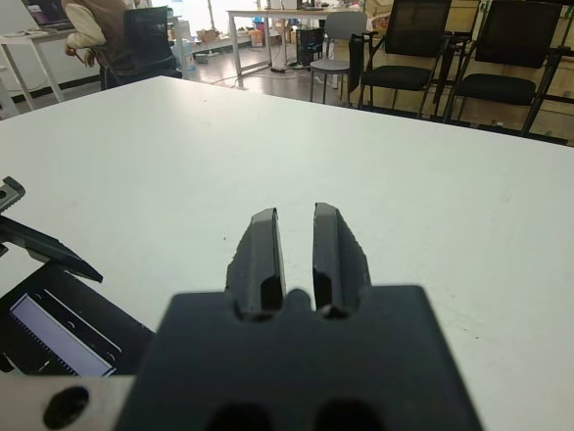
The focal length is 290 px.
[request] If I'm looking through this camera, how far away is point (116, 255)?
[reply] The depth is 0.283 m.
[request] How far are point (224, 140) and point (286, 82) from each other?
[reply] They're about 3.029 m apart.
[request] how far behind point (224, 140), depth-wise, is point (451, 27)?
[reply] Roughly 1.621 m.
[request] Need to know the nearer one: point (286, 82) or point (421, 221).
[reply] It's point (421, 221).
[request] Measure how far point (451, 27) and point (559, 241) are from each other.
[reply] Roughly 2.531 m in a straight line.
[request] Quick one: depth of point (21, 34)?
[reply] I'd say 1.988 m.
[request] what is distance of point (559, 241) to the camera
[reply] Estimated at 0.272 m.
